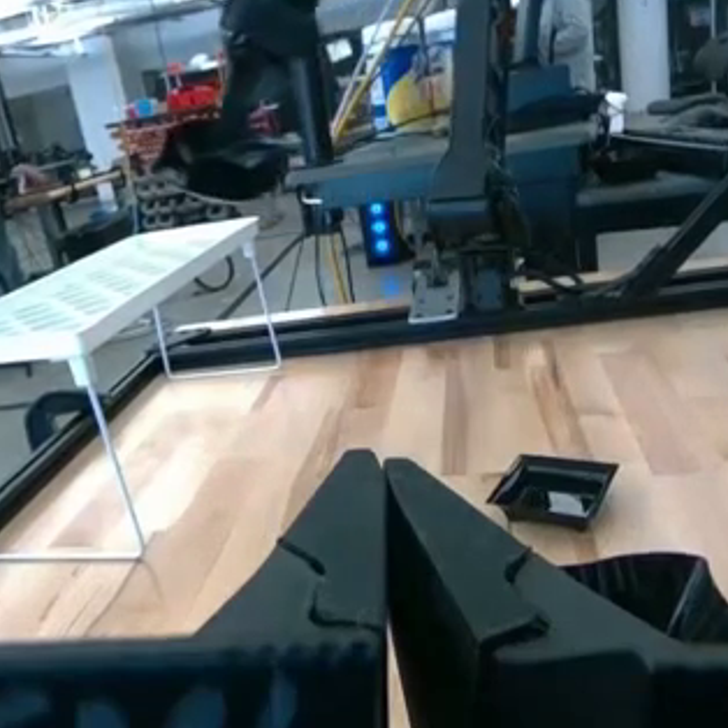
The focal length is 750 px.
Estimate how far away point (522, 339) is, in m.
0.637
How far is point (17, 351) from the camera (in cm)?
43.0
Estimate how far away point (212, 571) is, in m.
0.433
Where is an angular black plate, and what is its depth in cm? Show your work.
Position in the image: (555, 488)
Opposite edges: (502, 481), (603, 498)
Span in the image = √((603 - 502)² + (498 - 481)²) = 102 px
True span ≈ 5.6 cm
Depth = focal length × true span / span in the image = 750 × 5.6 / 102 = 41.2 cm
